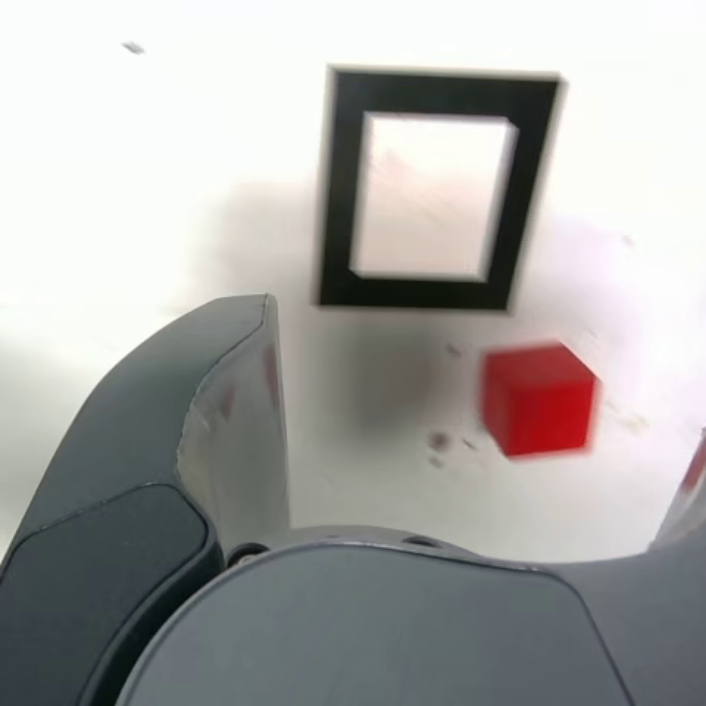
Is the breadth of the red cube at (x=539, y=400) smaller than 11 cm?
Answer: yes
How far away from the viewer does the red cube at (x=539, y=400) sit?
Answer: roughly 25.7 cm
